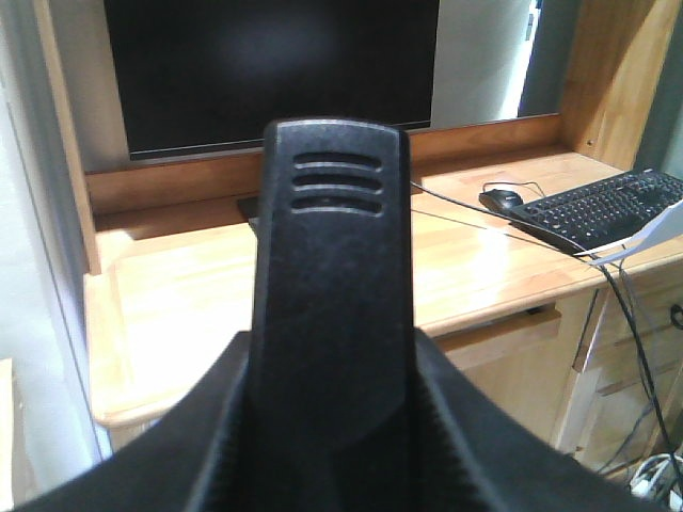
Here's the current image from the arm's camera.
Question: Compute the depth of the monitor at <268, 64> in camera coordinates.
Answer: 81.2 centimeters.

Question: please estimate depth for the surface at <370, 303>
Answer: 10.2 centimeters.

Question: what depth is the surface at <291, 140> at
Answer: 10.8 centimeters.

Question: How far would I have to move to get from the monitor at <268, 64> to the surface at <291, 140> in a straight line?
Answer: 74.9 centimeters.

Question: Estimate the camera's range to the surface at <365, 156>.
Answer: 11.0 centimeters.

